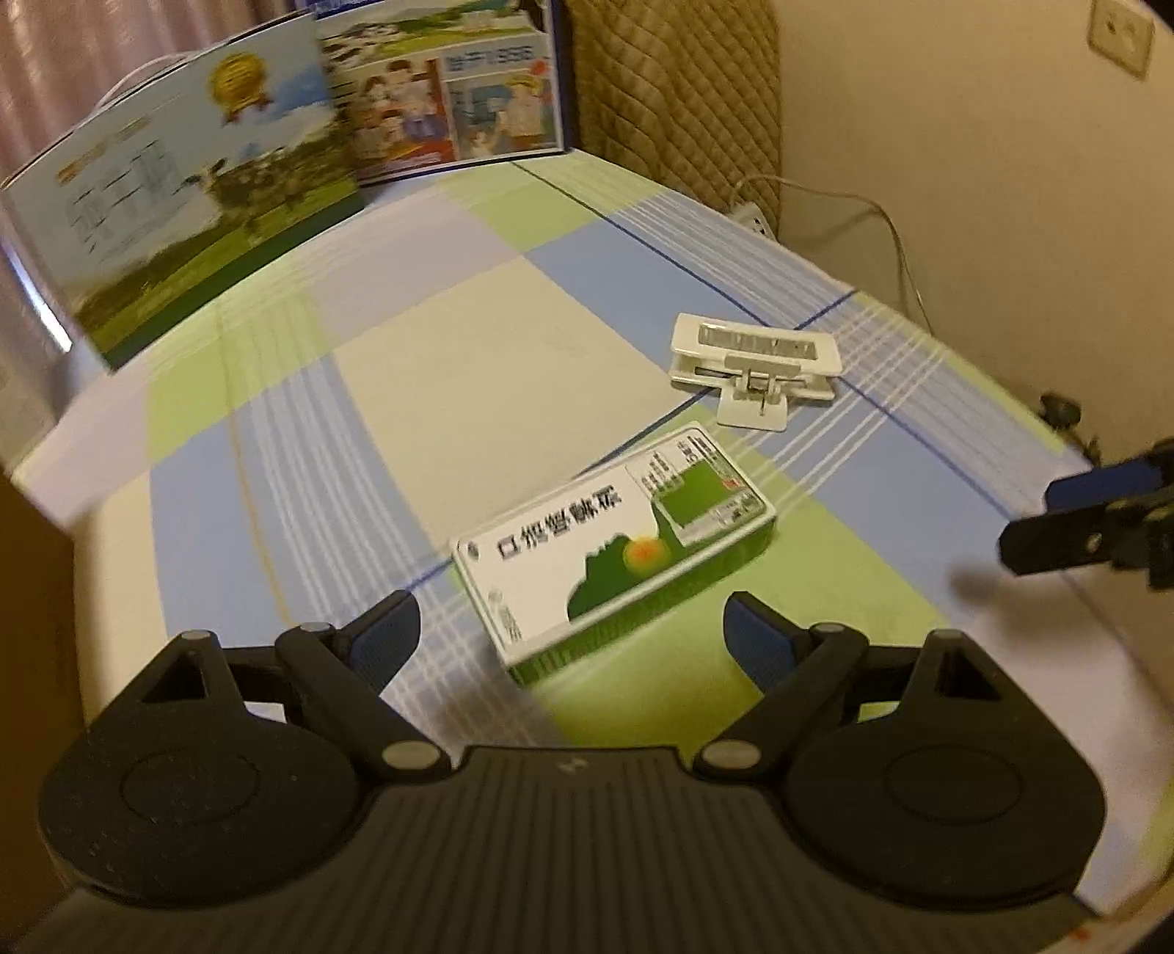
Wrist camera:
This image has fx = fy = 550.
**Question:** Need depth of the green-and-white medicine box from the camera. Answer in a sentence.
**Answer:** As far as I can tell, the green-and-white medicine box is 17.9 centimeters from the camera.

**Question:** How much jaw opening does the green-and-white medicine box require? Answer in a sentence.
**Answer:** Measured across, the green-and-white medicine box comes to 5.7 centimeters.

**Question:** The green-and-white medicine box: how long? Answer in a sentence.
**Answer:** Based on the photo, the length of the green-and-white medicine box is estimated at 10.6 centimeters.

